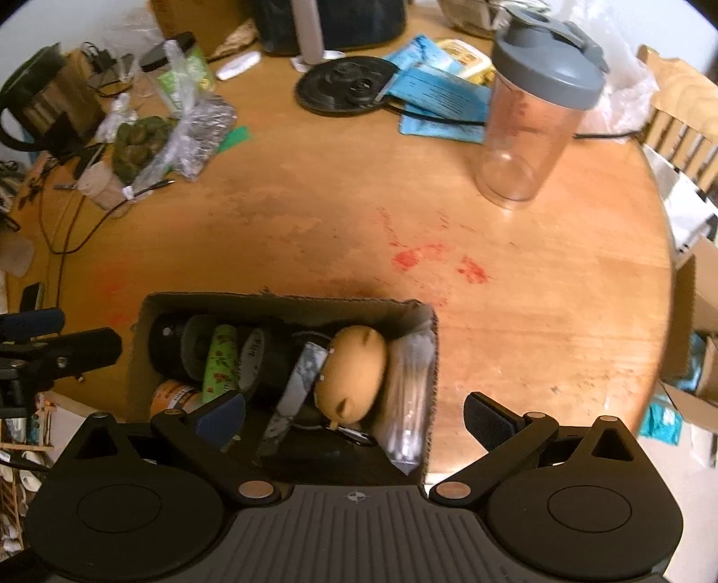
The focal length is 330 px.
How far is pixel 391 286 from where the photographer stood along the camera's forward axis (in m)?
0.288

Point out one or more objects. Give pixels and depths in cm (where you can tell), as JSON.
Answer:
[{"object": "grey lid", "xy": [549, 66], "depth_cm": 13.9}, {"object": "black round lid", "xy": [343, 85], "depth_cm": 33.9}, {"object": "tan pig-shaped toy", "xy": [352, 374]}, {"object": "green patterned tube", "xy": [216, 363]}, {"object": "open cardboard box", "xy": [287, 301]}]

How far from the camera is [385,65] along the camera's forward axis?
1.121 feet

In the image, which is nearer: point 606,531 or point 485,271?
point 606,531

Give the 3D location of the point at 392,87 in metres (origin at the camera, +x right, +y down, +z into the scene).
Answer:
(0.040, -0.258, 0.325)

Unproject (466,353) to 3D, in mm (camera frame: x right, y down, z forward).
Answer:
(89, 34, 264)

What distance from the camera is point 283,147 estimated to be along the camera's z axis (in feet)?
1.122

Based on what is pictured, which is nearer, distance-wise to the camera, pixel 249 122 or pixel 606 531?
pixel 606 531

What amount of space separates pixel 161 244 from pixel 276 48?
33.5cm

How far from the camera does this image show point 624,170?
0.913 feet

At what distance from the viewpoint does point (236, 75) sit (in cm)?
40.0

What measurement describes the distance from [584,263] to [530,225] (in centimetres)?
6.5

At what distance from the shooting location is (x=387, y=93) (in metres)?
0.329

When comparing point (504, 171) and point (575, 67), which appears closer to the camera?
point (575, 67)

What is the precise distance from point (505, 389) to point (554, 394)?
0.046 metres

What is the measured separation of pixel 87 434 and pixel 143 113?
553mm

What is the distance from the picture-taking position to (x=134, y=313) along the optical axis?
0.307 m

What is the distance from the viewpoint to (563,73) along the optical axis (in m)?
0.137
